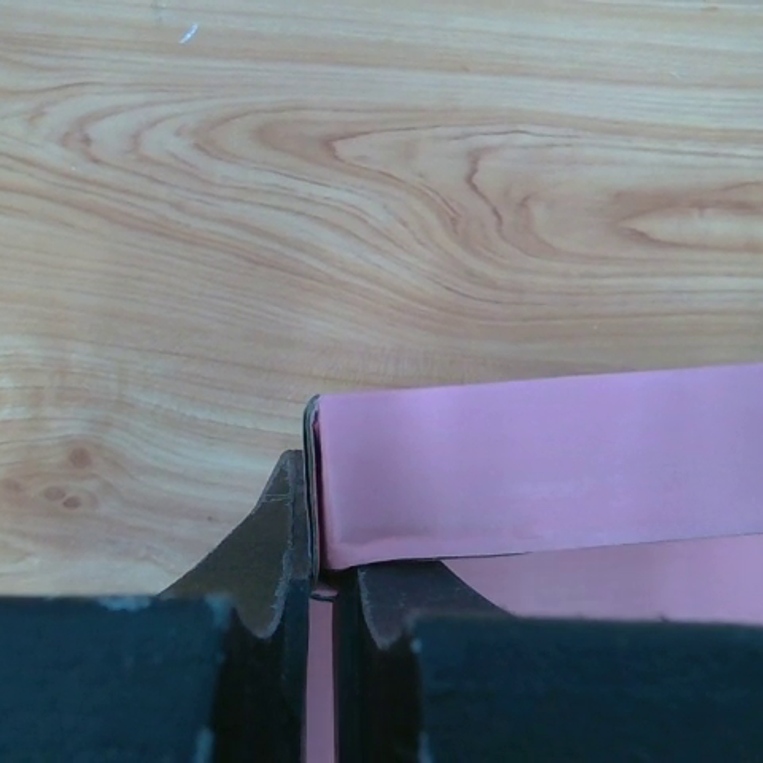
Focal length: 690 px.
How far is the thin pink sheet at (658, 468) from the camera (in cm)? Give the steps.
Physical size ≈ 2.2 cm
Edges: (650, 372), (664, 540)
Apparent size = √((664 - 650)² + (540 - 372)²) = 169 px
Depth = focal length · physical size / apparent size = 690 · 2.2 / 169 = 9.0 cm
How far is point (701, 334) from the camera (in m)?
0.178
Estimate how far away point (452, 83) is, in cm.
19.7
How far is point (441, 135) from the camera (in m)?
0.194
